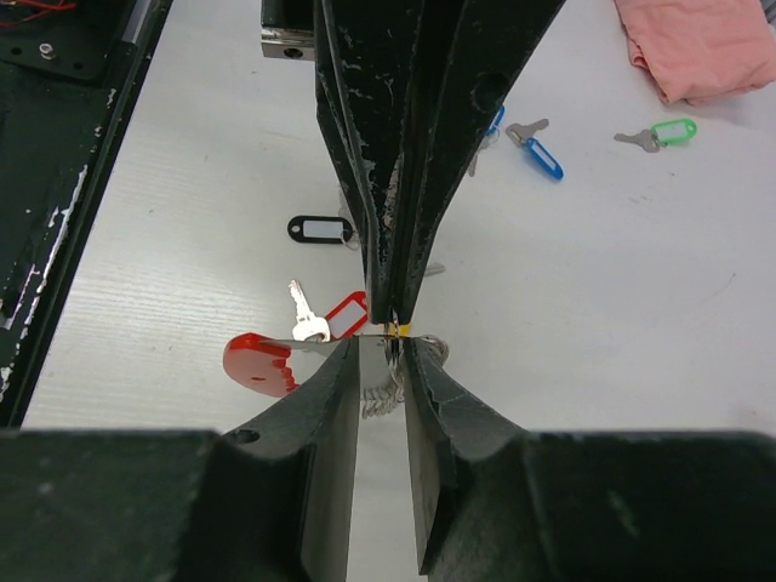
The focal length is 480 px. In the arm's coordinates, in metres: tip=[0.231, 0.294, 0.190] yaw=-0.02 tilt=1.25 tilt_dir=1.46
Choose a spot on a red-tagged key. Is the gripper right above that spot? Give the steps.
Red-tagged key: pixel (348, 315)
Spot straight below the gripper: (382, 346)
Gap right in the picture ≈ 0.024 m, after correcting for the viewing angle (in raw pixels, the point is left of the landing spot)
Gap up in the picture ≈ 0.065 m
Picture right, in the arm's axes = (cos(yaw), sin(yaw)) = (cos(-0.02), sin(-0.02)) = (1.000, -0.020)
Picture up, in the arm's axes = (-sin(yaw), cos(yaw)) = (0.020, 1.000)
Move = gap right × picture right + gap up × picture up = 0.024 × (1.000, -0.020) + 0.065 × (0.020, 1.000) = (0.025, 0.065) m
Goal = tip + move = (0.231, 0.294) + (0.025, 0.065) = (0.256, 0.359) m
Length of the move = √(0.025² + 0.065²) = 0.070 m
Lined up (within 0.02 m)? 0.070 ≥ 0.02, so no
